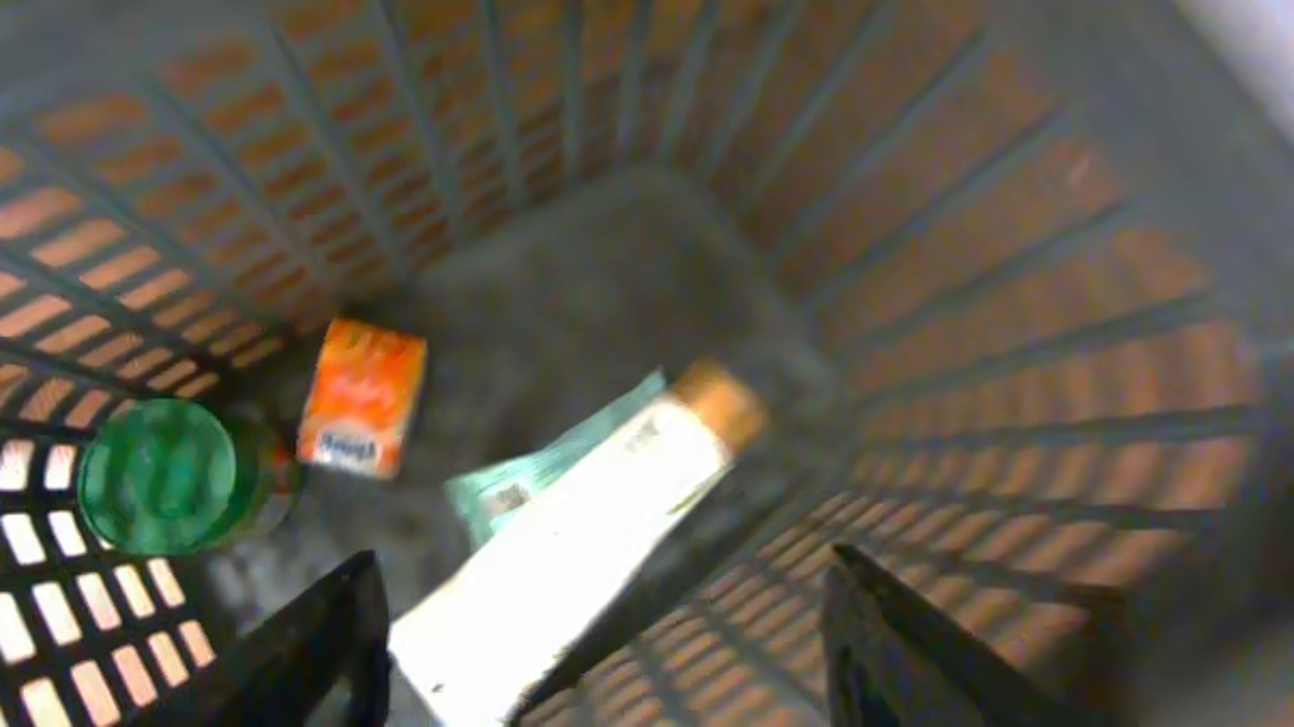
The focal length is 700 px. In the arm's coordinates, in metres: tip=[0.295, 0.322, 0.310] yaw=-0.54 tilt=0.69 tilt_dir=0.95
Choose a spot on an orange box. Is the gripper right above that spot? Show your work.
Orange box: pixel (372, 365)
Spot straight below the gripper: (569, 529)
Gap right in the image ≈ -0.105 m
Gap up in the image ≈ 0.083 m
Image right, in the arm's axes = (cos(yaw), sin(yaw)) = (cos(-0.54), sin(-0.54)) = (0.858, -0.514)
Image up, in the arm's axes = (-sin(yaw), cos(yaw)) = (0.514, 0.858)
Move = gap right × image right + gap up × image up = -0.105 × (0.858, -0.514) + 0.083 × (0.514, 0.858) = (-0.047, 0.125) m
Goal = tip + move = (0.295, 0.322) + (-0.047, 0.125) = (0.248, 0.447) m
Distance to move = √((-0.047)² + 0.125²) = 0.134 m
Lined up (within 0.02 m)? 0.134 ≥ 0.02, so no
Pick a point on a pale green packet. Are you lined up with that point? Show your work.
Pale green packet: pixel (490, 492)
Spot straight below the gripper: (569, 529)
Gap right in the image ≈ -0.042 m
Gap up in the image ≈ 0.019 m
Image right, in the arm's axes = (cos(yaw), sin(yaw)) = (cos(-0.54), sin(-0.54)) = (0.858, -0.514)
Image up, in the arm's axes = (-sin(yaw), cos(yaw)) = (0.514, 0.858)
Move = gap right × image right + gap up × image up = -0.042 × (0.858, -0.514) + 0.019 × (0.514, 0.858) = (-0.026, 0.038) m
Goal = tip + move = (0.295, 0.322) + (-0.026, 0.038) = (0.269, 0.360) m
Distance to move = √((-0.026)² + 0.038²) = 0.046 m
Lined up (within 0.02 m)? 0.046 ≥ 0.02, so no
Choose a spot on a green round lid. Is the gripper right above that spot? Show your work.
Green round lid: pixel (162, 479)
Spot straight below the gripper: (569, 529)
Gap right in the image ≈ -0.175 m
Gap up in the image ≈ 0.021 m
Image right, in the arm's axes = (cos(yaw), sin(yaw)) = (cos(-0.54), sin(-0.54)) = (0.858, -0.514)
Image up, in the arm's axes = (-sin(yaw), cos(yaw)) = (0.514, 0.858)
Move = gap right × image right + gap up × image up = -0.175 × (0.858, -0.514) + 0.021 × (0.514, 0.858) = (-0.139, 0.108) m
Goal = tip + move = (0.295, 0.322) + (-0.139, 0.108) = (0.156, 0.430) m
Distance to move = √((-0.139)² + 0.108²) = 0.176 m
Lined up (within 0.02 m)? 0.176 ≥ 0.02, so no
